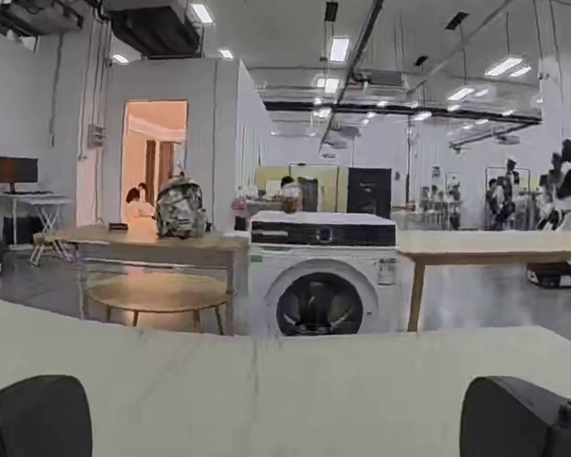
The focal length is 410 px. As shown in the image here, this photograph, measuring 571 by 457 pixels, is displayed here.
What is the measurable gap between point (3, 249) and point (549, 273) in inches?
217.77

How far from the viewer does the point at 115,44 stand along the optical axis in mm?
6449

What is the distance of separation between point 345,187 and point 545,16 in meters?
5.044

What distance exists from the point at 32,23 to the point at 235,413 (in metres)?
6.621

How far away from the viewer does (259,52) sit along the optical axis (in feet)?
29.075

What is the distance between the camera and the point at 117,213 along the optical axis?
662.1 cm

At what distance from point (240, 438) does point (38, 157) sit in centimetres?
657.1

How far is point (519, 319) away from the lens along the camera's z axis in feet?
9.812

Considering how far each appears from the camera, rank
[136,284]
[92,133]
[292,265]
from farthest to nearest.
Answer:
[92,133] > [136,284] > [292,265]

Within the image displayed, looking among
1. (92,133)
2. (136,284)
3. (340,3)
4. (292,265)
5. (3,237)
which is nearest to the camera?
(292,265)

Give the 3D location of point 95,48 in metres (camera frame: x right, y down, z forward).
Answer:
(-3.166, -2.953, 5.910)

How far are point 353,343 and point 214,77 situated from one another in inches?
245.44

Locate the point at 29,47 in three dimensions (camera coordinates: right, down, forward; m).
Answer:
(-4.323, -2.963, 5.566)

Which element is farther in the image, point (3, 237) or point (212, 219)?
point (212, 219)

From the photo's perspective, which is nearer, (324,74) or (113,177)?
(113,177)

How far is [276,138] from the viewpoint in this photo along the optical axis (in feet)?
28.550

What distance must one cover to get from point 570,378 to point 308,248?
1.055 metres

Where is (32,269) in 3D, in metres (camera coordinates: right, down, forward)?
(-2.799, 0.508, 4.017)

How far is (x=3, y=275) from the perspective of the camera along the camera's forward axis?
3.585 metres

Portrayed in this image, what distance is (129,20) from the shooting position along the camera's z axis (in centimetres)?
504.1

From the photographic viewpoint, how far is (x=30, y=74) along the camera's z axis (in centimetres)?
534.5

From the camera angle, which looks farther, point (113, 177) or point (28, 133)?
point (113, 177)

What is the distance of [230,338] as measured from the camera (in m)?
1.101
